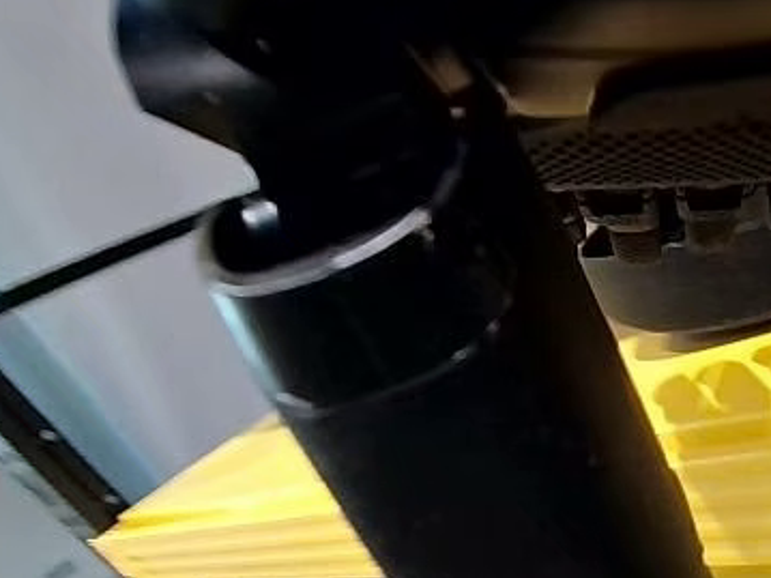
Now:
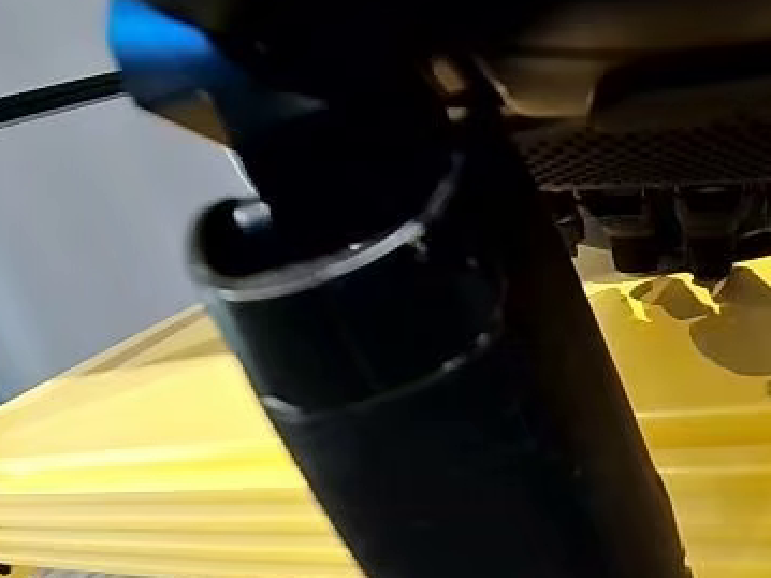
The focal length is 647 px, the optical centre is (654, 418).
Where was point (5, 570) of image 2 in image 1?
out of view
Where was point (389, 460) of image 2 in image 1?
on the gripper
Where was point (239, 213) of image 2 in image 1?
on the gripper
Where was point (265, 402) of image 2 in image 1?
on the gripper
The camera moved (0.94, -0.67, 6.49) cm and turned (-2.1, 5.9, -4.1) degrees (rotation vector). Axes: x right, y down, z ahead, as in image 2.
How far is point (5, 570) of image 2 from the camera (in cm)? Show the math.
Same point in image 1: out of view, so can't triangulate
Depth by eye ≈ 42.3 cm
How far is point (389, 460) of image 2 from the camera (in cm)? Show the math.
Same point in image 1: it moves with the camera, so can't triangulate
Depth by eye ≈ 5.6 cm
